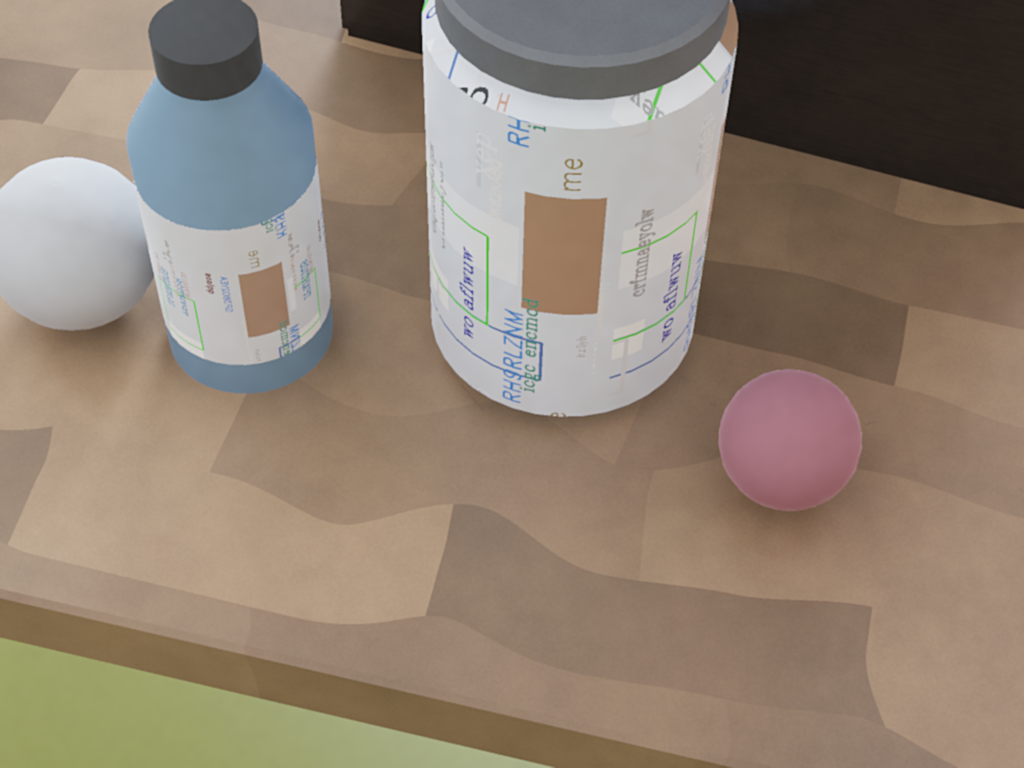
line length the ball at 72,244 to the surface at 1010,615 (cm) ... 30.5
measured distance the bottle at 230,202 to the surface at 592,283 (cm) ... 10.6
the bottle at 230,202 z-depth (cm) ... 49.0
the ball at 72,244 depth (from camera) (cm) ... 53.3
